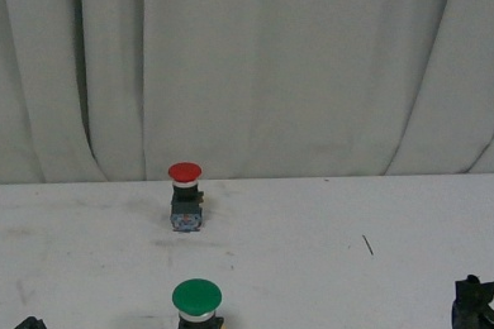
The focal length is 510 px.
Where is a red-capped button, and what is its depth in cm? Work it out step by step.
Location: (184, 171)
Edges: (169, 172), (200, 172)
Apparent span = 200 − 169 = 31 px
True span ≈ 3.6 cm
Depth = focal length × true span / apparent span = 510 × 3.6 / 31 = 59.2 cm
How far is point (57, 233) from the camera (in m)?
0.60
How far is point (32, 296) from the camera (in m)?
0.51
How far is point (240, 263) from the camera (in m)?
0.54
